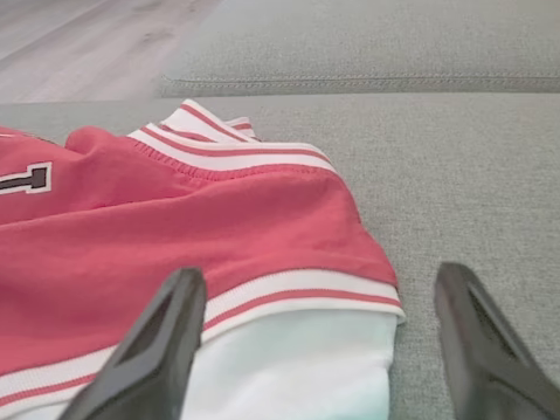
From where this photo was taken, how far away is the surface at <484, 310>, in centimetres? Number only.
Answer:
9.2
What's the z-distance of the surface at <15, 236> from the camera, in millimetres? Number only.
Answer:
216
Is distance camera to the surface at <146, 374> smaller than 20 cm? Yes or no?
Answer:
yes
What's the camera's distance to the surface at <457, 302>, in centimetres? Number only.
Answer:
9.4
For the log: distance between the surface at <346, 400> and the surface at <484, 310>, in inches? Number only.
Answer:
3.4
